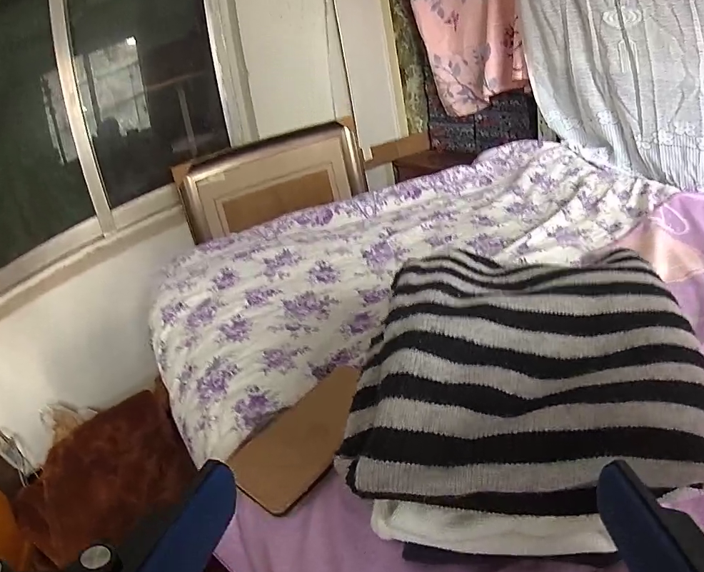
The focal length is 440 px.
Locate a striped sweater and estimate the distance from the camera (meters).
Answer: (528, 389), 0.22 m
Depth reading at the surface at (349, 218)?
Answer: Around 0.87 m.
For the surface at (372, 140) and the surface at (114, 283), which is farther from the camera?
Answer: The surface at (372, 140).
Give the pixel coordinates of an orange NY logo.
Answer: No orange NY logo in this image.
